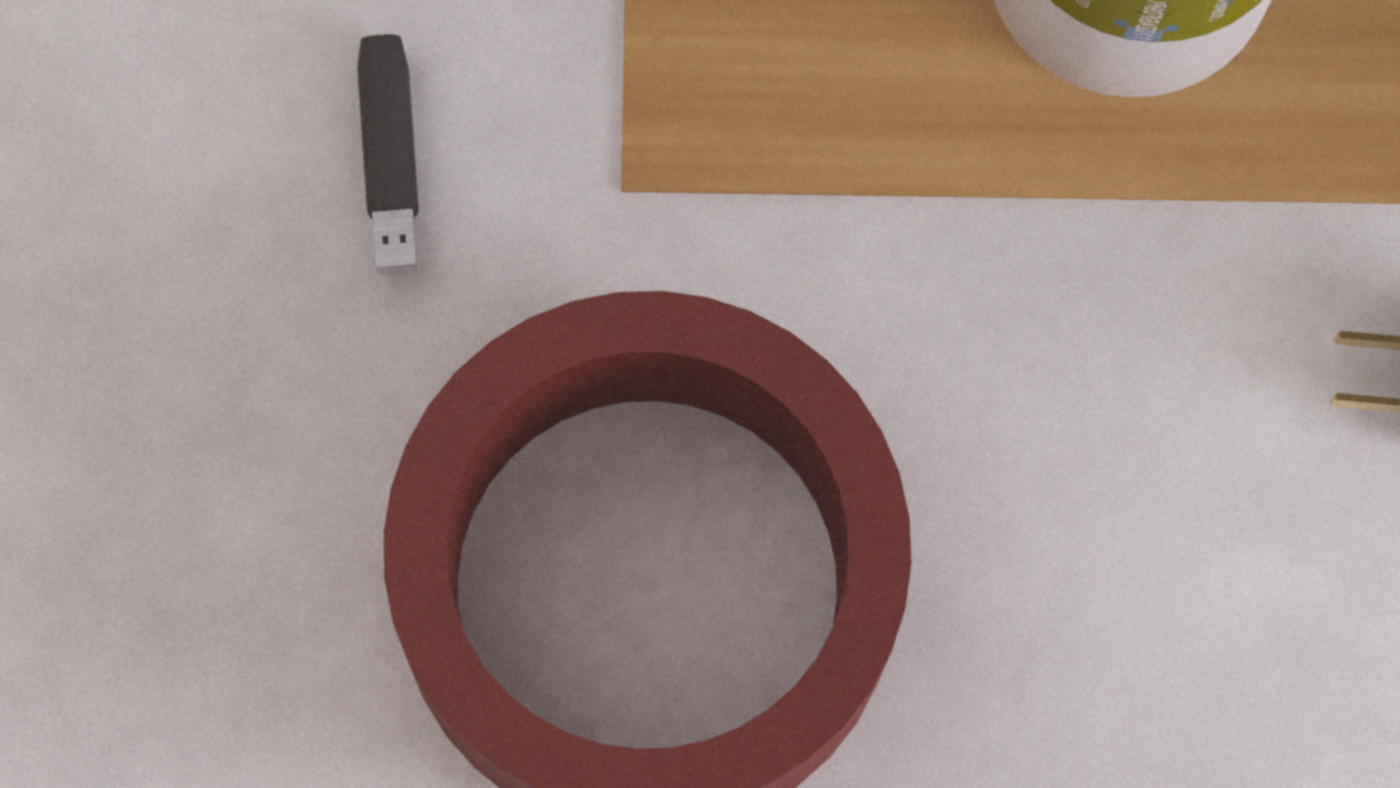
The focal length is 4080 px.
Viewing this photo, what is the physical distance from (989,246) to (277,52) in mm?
151

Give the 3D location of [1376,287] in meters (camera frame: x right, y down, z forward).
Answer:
(0.138, -0.022, 0.832)

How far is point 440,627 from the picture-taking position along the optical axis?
2.518 ft

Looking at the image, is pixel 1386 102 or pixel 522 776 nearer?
pixel 522 776

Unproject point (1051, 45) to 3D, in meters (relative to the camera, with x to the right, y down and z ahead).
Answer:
(0.071, -0.070, 0.824)

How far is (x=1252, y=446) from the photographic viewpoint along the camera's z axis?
2.708 feet

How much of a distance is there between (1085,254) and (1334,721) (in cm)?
10.7

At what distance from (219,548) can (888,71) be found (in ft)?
0.55

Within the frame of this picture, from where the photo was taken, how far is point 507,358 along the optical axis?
0.78 metres

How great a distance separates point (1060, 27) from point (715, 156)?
7.7 centimetres

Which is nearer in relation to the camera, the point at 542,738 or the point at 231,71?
the point at 542,738

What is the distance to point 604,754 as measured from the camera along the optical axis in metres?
0.76

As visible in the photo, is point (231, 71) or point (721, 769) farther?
point (231, 71)

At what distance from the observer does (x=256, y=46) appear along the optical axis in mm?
839

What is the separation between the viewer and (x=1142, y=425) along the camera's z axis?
2.710 feet

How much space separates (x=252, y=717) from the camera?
0.81m

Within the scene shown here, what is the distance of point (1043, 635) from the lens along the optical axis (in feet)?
2.68
